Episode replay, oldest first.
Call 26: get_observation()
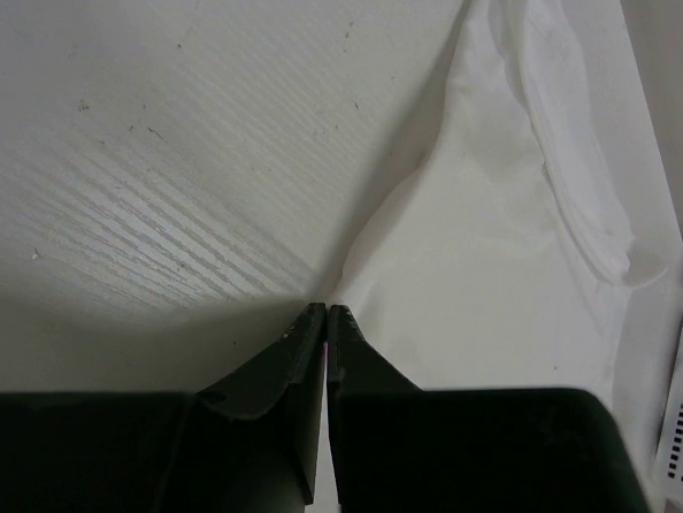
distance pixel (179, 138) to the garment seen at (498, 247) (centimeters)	17.5
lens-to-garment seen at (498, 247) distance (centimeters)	23.7
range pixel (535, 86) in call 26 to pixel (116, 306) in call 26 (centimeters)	24.6
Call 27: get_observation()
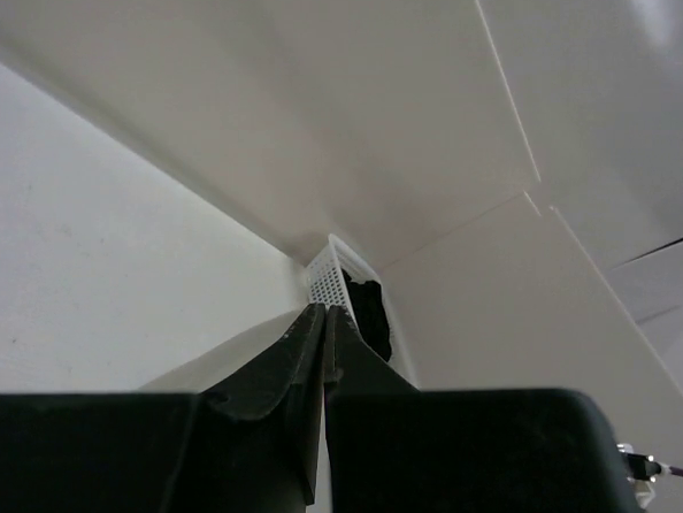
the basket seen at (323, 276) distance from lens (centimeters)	93.8
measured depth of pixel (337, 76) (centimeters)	68.5
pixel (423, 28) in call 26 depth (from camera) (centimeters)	18.4
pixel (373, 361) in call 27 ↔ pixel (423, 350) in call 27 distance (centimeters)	96.3
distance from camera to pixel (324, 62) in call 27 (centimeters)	66.3
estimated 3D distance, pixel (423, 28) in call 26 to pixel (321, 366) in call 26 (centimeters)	14.4
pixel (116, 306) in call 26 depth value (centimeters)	11.0
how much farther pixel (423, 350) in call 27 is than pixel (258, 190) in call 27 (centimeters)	18.1
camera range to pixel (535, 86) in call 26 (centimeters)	25.5
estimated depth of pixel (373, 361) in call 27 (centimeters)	9.3
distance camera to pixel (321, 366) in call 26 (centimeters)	12.2
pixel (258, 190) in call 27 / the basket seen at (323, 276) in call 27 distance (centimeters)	22.6
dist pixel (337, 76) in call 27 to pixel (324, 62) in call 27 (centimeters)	3.1
